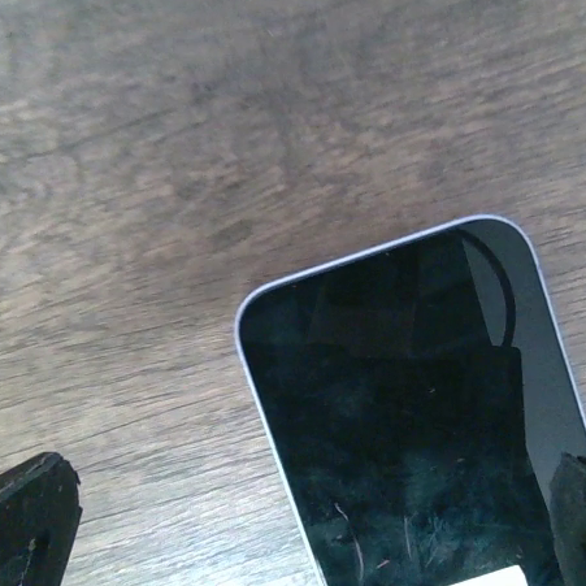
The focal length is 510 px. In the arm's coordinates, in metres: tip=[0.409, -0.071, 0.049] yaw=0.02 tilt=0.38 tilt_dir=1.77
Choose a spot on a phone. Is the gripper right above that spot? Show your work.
Phone: at (412, 433)
Spot straight below the gripper: (322, 435)
Offset right in the picture: about 0.022 m
Offset up in the picture: about 0.001 m
Picture right, in the arm's axes = (cos(yaw), sin(yaw)) = (cos(0.02), sin(0.02)) = (1.000, 0.020)
Picture up, in the arm's axes = (-sin(yaw), cos(yaw)) = (-0.020, 1.000)
Move = offset right * picture right + offset up * picture up = 0.022 * (1.000, 0.020) + 0.001 * (-0.020, 1.000) = (0.022, 0.001) m
New position = tip + move = (0.409, -0.071) + (0.022, 0.001) = (0.431, -0.070) m
Distance to move = sqrt(0.022^2 + 0.001^2) = 0.022 m
Lined up (within 0.02 m)? 0.022 >= 0.02, so no
